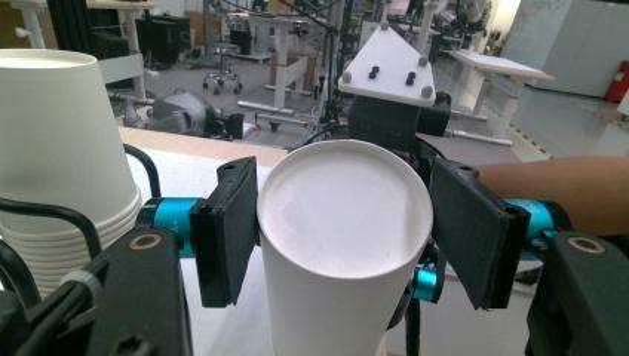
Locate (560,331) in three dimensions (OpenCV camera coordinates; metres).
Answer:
(0.049, 0.030, 0.063)

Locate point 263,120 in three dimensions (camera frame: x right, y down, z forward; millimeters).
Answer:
(-400, -444, 2506)

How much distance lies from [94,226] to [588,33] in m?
5.589

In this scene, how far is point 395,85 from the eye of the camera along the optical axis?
17.5 centimetres

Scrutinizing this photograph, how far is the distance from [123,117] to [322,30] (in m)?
1.380

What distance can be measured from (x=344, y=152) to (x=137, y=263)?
7.0 cm

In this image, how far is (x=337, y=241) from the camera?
0.286 ft

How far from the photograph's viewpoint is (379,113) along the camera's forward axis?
185 mm

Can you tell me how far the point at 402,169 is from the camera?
0.105m

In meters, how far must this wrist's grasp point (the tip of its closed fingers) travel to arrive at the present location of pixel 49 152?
0.154

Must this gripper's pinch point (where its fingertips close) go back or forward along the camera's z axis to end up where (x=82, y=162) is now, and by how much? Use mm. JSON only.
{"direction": "forward", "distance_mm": 61}

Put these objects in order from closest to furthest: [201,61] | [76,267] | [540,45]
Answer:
[76,267] → [201,61] → [540,45]

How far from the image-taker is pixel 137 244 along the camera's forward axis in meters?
0.067

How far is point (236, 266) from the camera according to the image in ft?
0.264

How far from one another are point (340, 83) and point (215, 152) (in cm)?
42.3

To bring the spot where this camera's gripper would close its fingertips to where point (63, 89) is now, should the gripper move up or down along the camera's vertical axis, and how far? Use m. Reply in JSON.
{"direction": "up", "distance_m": 0.052}

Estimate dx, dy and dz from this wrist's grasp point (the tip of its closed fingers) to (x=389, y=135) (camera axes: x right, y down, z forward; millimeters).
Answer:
(35, -32, 77)

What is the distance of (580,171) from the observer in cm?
28.1

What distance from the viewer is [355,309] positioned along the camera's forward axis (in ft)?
0.274

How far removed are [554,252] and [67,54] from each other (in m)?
0.247

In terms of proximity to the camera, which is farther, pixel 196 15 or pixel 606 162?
pixel 196 15

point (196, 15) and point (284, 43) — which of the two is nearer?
point (284, 43)

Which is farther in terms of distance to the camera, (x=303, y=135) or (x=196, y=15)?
(x=196, y=15)

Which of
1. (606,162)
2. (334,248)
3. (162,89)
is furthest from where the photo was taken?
(162,89)

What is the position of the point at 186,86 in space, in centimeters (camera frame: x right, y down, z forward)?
(-125.5, -89.1, 313.5)

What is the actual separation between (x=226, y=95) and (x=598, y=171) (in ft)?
10.105

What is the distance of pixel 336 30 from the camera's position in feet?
5.198
